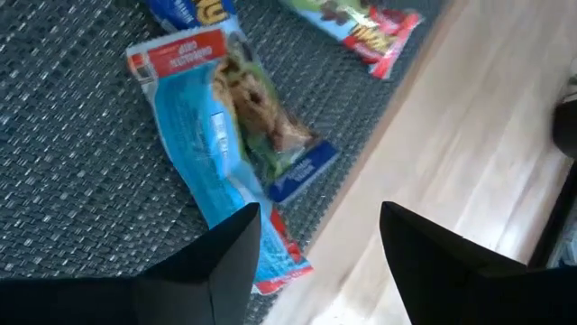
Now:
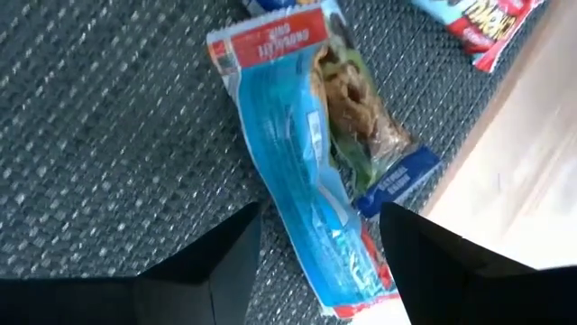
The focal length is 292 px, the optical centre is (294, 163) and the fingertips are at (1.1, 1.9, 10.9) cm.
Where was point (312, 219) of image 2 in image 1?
[223, 204]
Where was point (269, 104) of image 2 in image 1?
[180, 108]
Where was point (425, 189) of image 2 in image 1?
[333, 177]
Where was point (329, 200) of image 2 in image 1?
[237, 187]
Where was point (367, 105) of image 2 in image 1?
[266, 107]
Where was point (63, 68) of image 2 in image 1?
out of view
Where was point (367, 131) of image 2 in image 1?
[268, 128]
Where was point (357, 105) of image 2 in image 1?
[258, 107]
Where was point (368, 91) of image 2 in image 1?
[266, 95]
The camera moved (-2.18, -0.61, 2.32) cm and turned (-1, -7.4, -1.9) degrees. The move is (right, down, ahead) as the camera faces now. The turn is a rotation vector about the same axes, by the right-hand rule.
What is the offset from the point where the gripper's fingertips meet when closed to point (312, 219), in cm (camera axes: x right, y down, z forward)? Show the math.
Same point in image 1: (223, 204)
Lens distortion: small
With the camera's turn undone = (223, 204) rotated by (1, 7.4, 1.9) degrees = (261, 196)
Disparity in x = 261 - 312 = -51 px
Pixels from centre = 261 - 294 = -33 px
Depth = (focal length * move right - pixels from centre * move ahead) / disparity = (292 * (-2.18) - (-33) * 2.32) / (-51) = (-636.56 - (-76.56)) / (-51) = -560 / (-51) = 11.0 cm
Right of the camera = (x - centre x) * depth / focal length = (312 - 294) * 11.0 / 292 = 0.7 cm
Down from the camera = (y - centre y) * depth / focal length = (219 - 163) * 11.0 / 292 = 2.1 cm
From the fingertips = (right, down, depth) - fingertips = (0.7, 2.1, 11.0) - (1.1, 1.9, 10.9) = (-0.4, 0.2, 0.1) cm
Between the fingers? yes
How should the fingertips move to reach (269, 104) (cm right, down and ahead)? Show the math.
Same point in image 1: (180, 108)
Lens distortion: small
With the camera's turn undone = (180, 108) rotated by (1, 7.4, 1.9) degrees = (223, 102)
Disparity in x = 223 - 269 = -46 px
Pixels from centre = 223 - 294 = -71 px
Depth = (focal length * move right - pixels from centre * move ahead) / disparity = (292 * (-2.18) - (-71) * 2.32) / (-46) = (-636.56 - (-164.72)) / (-46) = -471.84 / (-46) = 10.3 cm
Right of the camera = (x - centre x) * depth / focal length = (269 - 294) * 10.3 / 292 = -0.9 cm
Down from the camera = (y - centre y) * depth / focal length = (104 - 163) * 10.3 / 292 = -2.1 cm
From the fingertips = (right, down, depth) - fingertips = (-0.9, -2.1, 10.3) - (1.1, 1.9, 10.9) = (-2.0, -4.0, -0.6) cm
Between the fingers? no
